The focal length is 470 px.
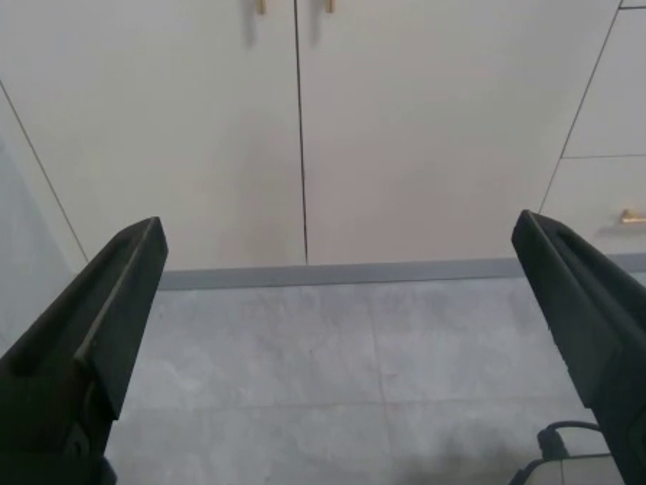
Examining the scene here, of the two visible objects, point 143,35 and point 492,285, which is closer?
point 143,35

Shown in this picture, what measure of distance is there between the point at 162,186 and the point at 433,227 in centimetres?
48.5

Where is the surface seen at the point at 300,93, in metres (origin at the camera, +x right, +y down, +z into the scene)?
(-0.033, -0.215, 0.675)

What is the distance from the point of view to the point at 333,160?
75.9cm

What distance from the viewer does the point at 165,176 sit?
752mm

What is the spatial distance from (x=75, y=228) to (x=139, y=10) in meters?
0.407

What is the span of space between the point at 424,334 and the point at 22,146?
2.543ft

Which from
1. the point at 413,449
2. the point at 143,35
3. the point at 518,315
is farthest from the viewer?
the point at 518,315

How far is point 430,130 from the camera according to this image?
731mm

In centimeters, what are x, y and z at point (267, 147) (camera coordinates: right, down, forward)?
(-8.8, -14.8, 73.3)

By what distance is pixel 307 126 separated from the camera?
0.713 m

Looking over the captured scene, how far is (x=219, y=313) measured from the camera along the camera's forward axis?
3.185 feet

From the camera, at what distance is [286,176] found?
0.772 m

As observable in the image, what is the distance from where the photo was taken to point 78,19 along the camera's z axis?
581 mm

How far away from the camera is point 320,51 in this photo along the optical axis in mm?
635

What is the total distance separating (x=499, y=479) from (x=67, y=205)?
83.6 centimetres

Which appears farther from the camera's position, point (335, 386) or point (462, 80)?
point (335, 386)

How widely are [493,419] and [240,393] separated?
44.9 centimetres

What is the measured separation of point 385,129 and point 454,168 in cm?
14.5

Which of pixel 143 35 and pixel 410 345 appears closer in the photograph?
pixel 143 35

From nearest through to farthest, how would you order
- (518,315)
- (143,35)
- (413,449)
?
(143,35), (413,449), (518,315)

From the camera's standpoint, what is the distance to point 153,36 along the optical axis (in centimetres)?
60.4

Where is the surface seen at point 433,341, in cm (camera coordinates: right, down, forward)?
(21.5, 19.4, 92.4)
